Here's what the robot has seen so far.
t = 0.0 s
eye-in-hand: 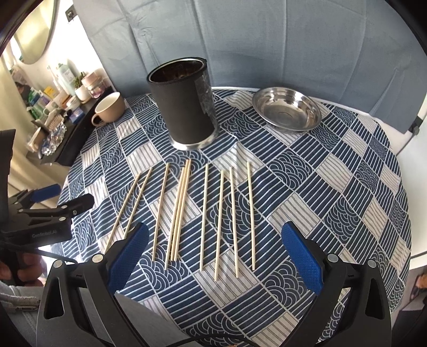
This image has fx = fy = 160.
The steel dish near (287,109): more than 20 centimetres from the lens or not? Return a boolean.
true
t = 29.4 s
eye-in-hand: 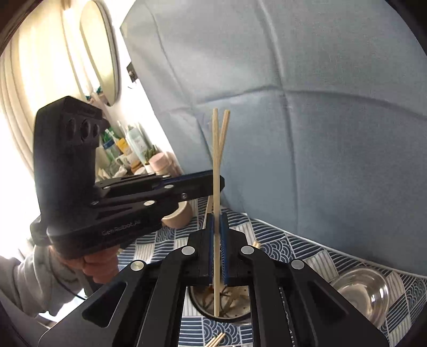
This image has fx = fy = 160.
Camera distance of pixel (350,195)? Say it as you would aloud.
seventeen centimetres
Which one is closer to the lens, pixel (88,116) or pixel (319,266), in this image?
pixel (88,116)
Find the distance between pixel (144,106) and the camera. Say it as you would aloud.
forty-six centimetres
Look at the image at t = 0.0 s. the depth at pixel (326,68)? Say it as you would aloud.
twenty-eight centimetres
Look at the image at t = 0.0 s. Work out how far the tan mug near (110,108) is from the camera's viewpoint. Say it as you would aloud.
forty centimetres
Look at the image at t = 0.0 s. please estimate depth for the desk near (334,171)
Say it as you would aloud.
twenty-eight centimetres
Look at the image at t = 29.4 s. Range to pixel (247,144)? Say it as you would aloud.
twenty-seven centimetres
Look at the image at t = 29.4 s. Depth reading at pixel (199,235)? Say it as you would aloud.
ten centimetres
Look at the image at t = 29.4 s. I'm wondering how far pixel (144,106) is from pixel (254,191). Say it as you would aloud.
forty-two centimetres
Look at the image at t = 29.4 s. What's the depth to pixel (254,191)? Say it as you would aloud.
thirty-four centimetres
